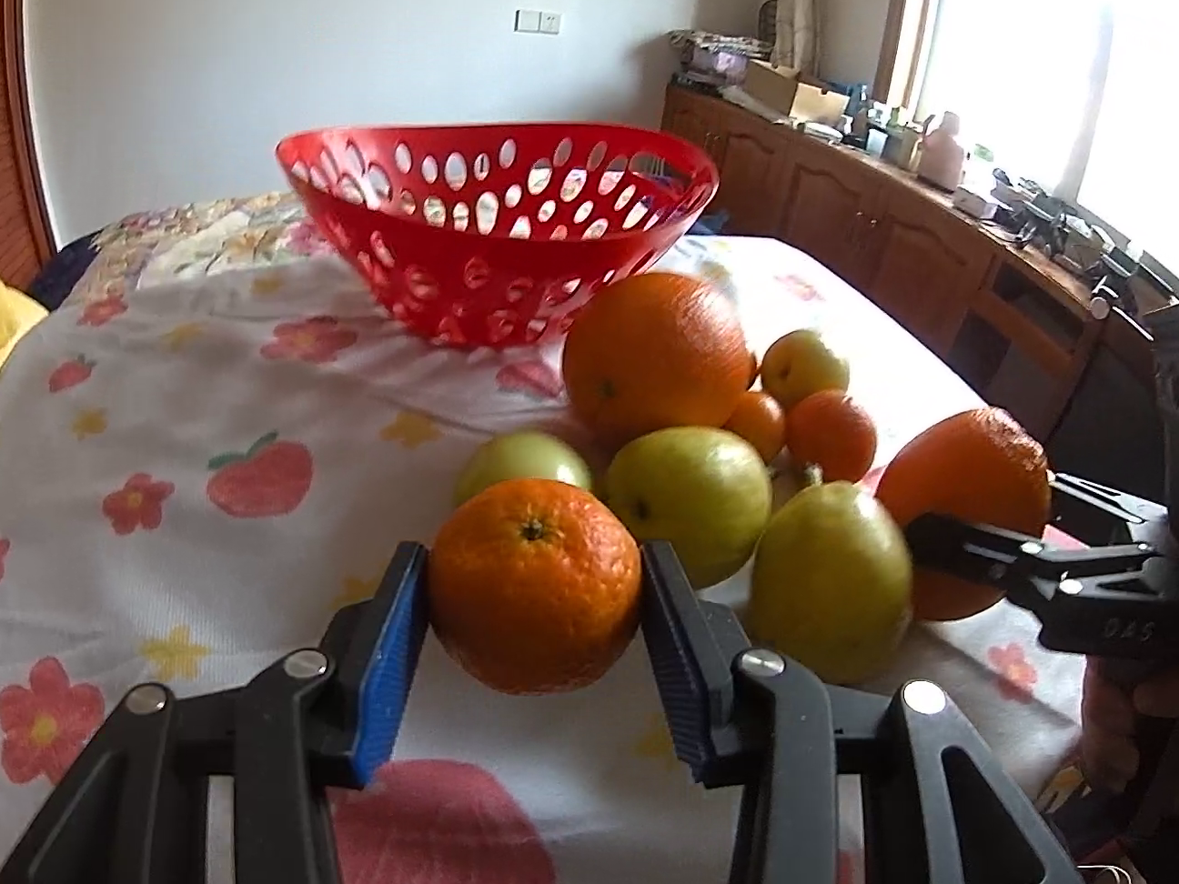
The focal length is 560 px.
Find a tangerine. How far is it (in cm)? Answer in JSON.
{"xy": [536, 584], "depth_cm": 9.5}
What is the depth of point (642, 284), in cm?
21.1
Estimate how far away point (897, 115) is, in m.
1.40
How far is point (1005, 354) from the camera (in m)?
1.18
